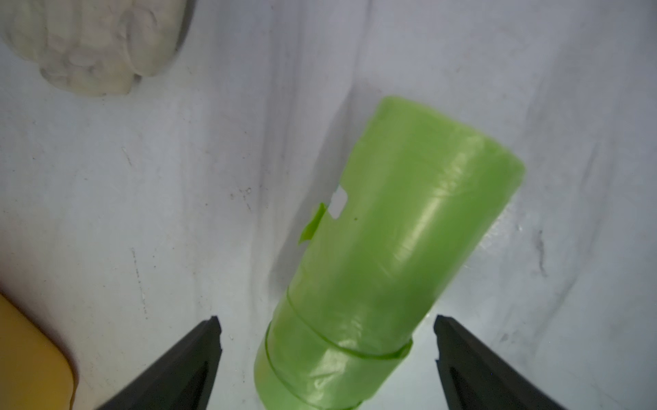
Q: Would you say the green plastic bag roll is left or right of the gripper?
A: right
